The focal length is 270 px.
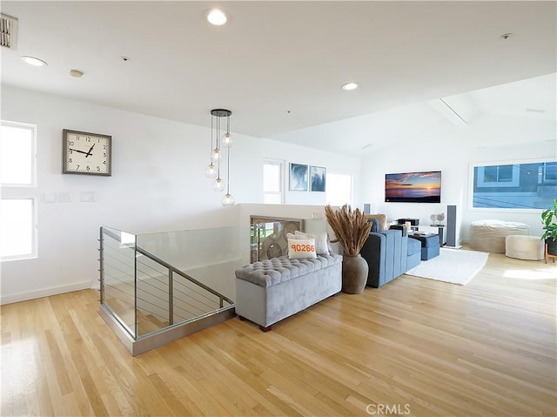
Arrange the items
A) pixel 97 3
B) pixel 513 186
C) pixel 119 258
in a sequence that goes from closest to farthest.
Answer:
pixel 97 3, pixel 119 258, pixel 513 186

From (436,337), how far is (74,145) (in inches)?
181

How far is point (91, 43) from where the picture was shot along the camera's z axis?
6.95 feet

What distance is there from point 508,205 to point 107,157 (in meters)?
8.86

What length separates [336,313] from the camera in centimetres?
303

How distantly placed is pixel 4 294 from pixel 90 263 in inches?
33.2

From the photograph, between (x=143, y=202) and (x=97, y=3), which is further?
(x=143, y=202)

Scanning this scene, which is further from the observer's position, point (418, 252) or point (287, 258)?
point (418, 252)

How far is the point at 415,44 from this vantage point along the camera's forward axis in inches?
84.1

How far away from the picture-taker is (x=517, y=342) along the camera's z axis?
244 cm

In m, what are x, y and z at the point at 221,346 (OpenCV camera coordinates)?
(-0.50, 1.20, 2.36)

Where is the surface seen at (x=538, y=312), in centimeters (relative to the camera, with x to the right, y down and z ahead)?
(296, 118, 308)

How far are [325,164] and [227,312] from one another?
233 inches

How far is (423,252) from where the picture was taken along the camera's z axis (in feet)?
18.0

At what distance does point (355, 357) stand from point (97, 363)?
203 centimetres

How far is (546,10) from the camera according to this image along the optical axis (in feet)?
5.66

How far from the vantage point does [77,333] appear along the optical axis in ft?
8.22

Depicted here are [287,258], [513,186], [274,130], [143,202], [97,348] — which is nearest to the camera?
[97,348]

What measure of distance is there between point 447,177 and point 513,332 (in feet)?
19.7

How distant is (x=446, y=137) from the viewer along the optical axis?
7.66 metres

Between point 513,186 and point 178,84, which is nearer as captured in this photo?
point 178,84

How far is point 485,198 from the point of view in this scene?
726cm

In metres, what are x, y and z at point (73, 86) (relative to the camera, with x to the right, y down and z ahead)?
(-2.28, -1.35, 3.00)
